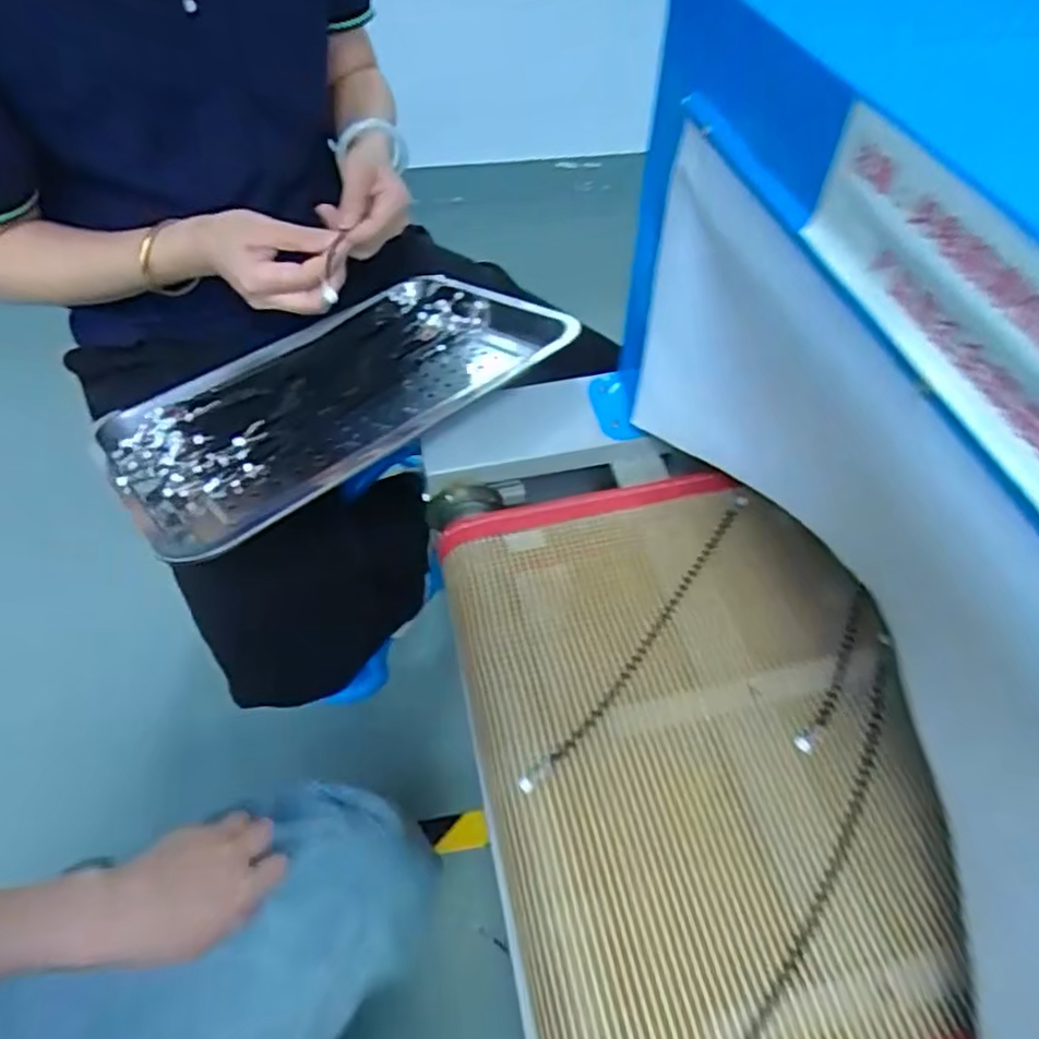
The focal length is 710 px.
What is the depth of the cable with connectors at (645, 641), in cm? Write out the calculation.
Endpoints: (747, 501), (522, 793)
Actual span ≈ 26.5 cm
Apparent span = √((747 − 522)² + (793 − 501)²) = 369 px
Depth = focal length × actual span ÷ apparent span = 710 × 26.5 ÷ 369 = 51.0 cm
